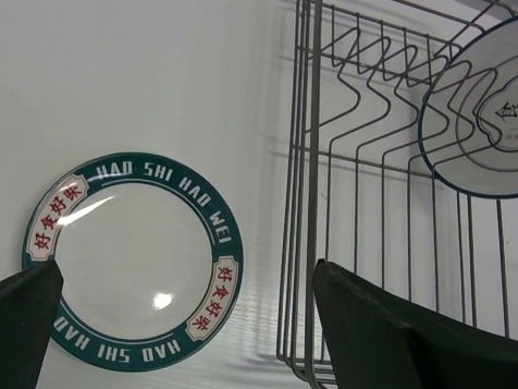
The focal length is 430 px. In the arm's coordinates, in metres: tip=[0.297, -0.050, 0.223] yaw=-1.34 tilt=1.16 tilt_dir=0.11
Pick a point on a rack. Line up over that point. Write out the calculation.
Rack: pixel (368, 208)
Going straight down, the gripper lands at: (123, 310)
Error right in the image ≈ 0.241 m
Error up in the image ≈ 0.103 m
Image right, in the arm's axes = (cos(yaw), sin(yaw)) = (cos(-1.34), sin(-1.34)) = (0.229, -0.973)
Image up, in the arm's axes = (-sin(yaw), cos(yaw)) = (0.973, 0.229)
Move = error right · image right + error up · image up = 0.241 · (0.229, -0.973) + 0.103 · (0.973, 0.229) = (0.155, -0.211) m
Target = tip + move = (0.297, -0.050) + (0.155, -0.211) = (0.452, -0.261) m
Length of the move = √(0.155² + (-0.211)²) = 0.262 m
Lined up already (within 0.02 m)? 0.262 ≥ 0.02, so no
